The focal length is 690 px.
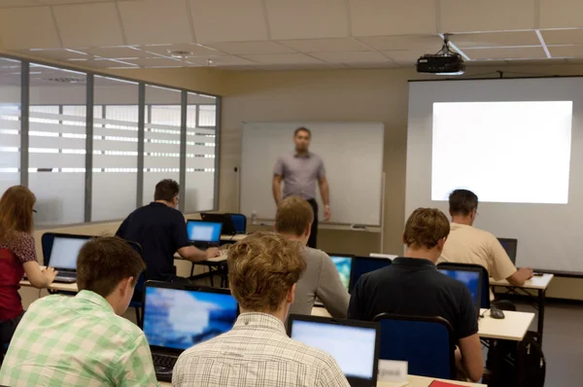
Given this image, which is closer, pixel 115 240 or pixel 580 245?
pixel 115 240

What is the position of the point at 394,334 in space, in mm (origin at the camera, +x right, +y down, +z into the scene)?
(437, 597, 2930)

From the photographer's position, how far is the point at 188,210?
32.9 ft

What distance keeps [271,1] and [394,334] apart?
3.82 metres

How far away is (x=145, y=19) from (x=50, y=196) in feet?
7.48

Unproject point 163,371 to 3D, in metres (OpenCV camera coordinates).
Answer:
(-0.51, 0.72, 2.78)

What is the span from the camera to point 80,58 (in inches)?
289

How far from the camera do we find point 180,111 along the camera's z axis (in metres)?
9.78

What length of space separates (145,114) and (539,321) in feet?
17.9

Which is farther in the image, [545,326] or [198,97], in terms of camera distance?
[198,97]

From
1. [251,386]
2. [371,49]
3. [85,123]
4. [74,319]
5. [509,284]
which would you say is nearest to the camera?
[251,386]

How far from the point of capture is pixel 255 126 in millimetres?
10039

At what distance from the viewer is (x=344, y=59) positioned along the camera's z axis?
748 centimetres

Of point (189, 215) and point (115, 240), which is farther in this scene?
point (189, 215)

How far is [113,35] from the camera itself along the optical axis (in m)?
6.55

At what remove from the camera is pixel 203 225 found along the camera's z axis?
8.15 meters

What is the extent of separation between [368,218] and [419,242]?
624cm

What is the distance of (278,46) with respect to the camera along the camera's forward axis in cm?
654

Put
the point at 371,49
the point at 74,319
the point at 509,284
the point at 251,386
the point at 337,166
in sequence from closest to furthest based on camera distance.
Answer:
the point at 251,386 < the point at 74,319 < the point at 509,284 < the point at 371,49 < the point at 337,166

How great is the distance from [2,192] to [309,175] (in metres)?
3.74

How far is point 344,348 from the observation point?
8.36 ft

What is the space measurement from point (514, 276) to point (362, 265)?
1.20 metres

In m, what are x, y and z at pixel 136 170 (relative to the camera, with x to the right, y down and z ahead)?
(-1.98, -0.29, 8.87)
